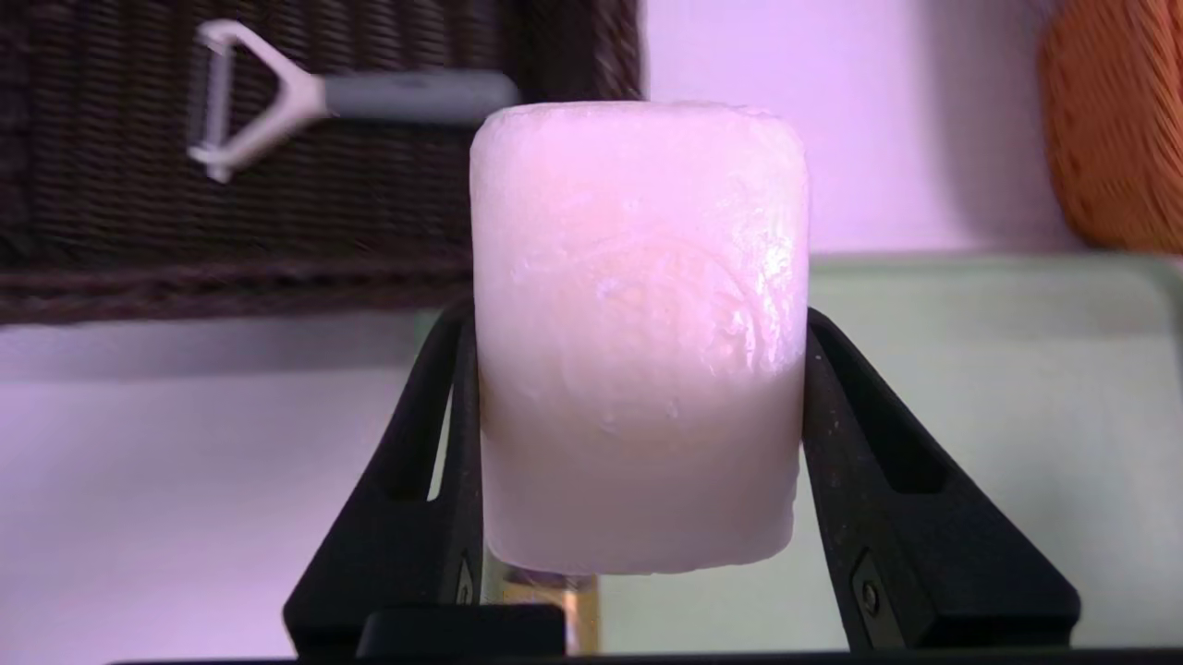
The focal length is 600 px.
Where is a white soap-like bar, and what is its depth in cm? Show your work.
Location: (638, 333)
Endpoints: (637, 101), (649, 572)
Span in the image = sqrt((649 - 637)^2 + (572 - 101)^2) = 471 px
Physical span: about 9.2 cm
Distance = focal length * physical span / span in the image = 600 * 9.2 / 471 = 11.7 cm
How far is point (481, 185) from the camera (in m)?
0.115
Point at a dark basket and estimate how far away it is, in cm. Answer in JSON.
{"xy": [119, 212], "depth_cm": 27.0}
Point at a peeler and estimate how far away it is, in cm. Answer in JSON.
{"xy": [305, 93], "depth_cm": 26.3}
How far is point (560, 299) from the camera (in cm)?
11.2
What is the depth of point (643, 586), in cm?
26.8
